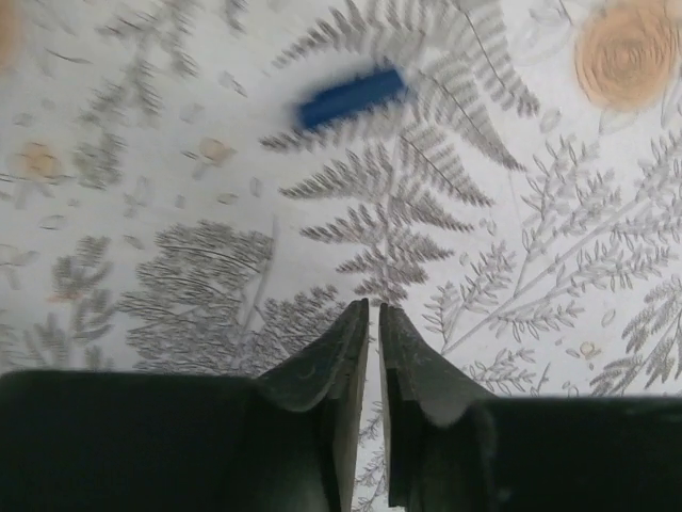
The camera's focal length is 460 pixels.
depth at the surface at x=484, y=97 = 16.8 cm
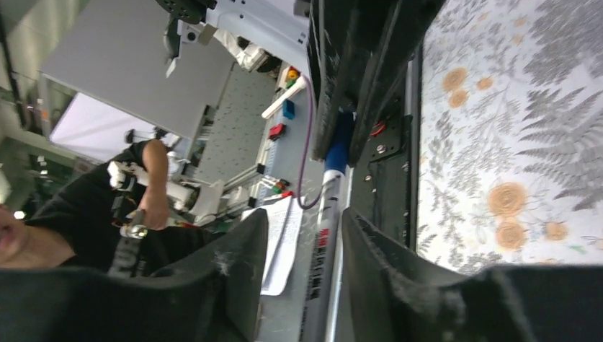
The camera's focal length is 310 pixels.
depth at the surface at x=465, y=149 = 40.8 cm
